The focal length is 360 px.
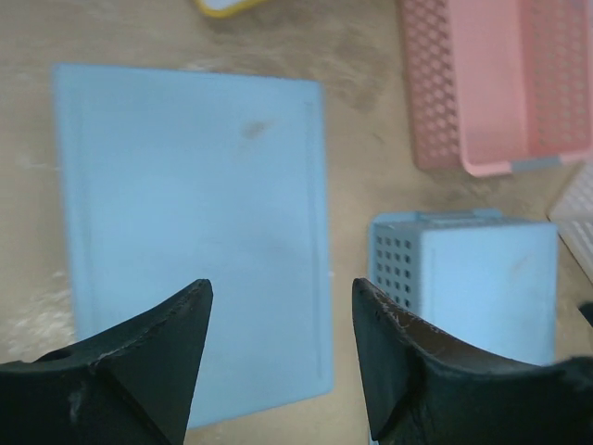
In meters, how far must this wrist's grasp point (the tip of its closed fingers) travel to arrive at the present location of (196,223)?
0.14

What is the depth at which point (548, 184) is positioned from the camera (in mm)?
515

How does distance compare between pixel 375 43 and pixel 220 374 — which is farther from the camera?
pixel 375 43

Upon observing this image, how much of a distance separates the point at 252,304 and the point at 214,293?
0.102 ft

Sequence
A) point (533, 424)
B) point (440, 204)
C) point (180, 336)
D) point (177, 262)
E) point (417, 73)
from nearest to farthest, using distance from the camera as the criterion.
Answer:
point (533, 424) < point (180, 336) < point (177, 262) < point (417, 73) < point (440, 204)

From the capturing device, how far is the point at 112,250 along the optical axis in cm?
24.3

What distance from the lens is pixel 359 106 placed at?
399 millimetres

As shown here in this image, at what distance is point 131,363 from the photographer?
7.6cm

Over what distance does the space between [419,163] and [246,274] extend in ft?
0.83

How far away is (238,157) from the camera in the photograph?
0.886ft

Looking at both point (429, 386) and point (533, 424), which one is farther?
point (429, 386)

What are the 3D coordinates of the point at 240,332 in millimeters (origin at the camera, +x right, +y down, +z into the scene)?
(-47, 83, 279)

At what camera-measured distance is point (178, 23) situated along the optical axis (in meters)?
0.33

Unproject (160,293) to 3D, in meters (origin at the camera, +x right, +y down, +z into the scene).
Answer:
(-0.100, 0.048, 0.257)

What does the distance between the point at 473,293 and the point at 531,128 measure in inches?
10.65

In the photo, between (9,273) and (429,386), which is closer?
(429,386)

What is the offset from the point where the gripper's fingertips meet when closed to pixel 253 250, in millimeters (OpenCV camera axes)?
(-29, -6, 131)

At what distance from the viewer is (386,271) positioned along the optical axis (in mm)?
391

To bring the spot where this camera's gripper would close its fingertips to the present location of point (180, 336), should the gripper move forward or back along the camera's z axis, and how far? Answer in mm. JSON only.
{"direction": "back", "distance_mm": 41}

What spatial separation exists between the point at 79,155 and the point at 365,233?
0.29 meters

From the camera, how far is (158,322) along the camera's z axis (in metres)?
0.10

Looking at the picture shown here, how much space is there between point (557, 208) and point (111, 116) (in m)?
0.56

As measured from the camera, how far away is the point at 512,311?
0.39 m

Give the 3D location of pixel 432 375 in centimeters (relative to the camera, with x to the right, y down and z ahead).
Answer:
(2.3, 2.6, 6.3)

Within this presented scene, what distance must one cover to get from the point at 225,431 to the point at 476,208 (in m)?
0.40

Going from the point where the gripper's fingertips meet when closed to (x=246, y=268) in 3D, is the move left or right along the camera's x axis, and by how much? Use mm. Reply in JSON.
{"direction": "left", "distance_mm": 34}

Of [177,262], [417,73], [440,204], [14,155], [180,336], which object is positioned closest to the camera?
[180,336]
